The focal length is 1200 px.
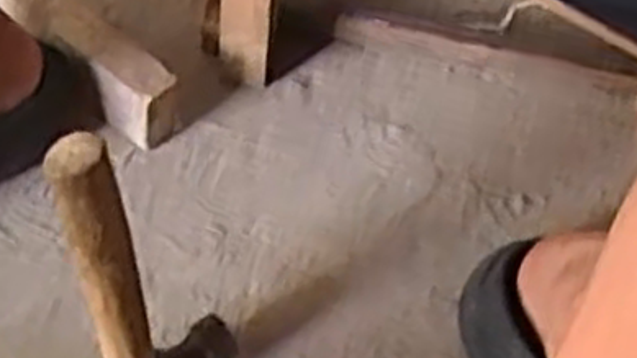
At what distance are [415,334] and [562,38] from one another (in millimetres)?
242

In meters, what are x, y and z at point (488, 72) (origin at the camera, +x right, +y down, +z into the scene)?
(0.117, -0.074, 0.831)

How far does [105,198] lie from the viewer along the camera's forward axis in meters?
0.54

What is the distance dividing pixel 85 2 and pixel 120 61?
0.346 ft

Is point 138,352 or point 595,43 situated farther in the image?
point 595,43

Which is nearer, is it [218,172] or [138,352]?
[138,352]

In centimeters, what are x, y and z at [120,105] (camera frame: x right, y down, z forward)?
(-12.8, -4.7, 76.4)

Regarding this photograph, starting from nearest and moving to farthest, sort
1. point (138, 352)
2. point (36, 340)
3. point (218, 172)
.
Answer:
point (138, 352)
point (36, 340)
point (218, 172)

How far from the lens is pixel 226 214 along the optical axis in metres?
0.76

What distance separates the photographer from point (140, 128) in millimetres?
763

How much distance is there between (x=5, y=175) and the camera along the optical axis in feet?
2.48

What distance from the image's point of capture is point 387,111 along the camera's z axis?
81.8cm

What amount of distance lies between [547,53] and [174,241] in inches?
11.32

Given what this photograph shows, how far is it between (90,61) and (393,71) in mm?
216

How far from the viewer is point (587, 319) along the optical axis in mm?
446

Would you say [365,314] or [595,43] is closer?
[365,314]

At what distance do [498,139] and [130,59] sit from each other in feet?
0.82

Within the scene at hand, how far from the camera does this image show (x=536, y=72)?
32.52 inches

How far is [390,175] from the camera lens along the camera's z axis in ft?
2.59

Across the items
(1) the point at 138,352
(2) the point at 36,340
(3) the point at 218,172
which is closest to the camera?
(1) the point at 138,352

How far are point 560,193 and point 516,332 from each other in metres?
0.15

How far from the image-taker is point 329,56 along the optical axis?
83.8 centimetres

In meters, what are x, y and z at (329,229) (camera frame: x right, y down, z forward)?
(0.007, 0.032, 0.763)
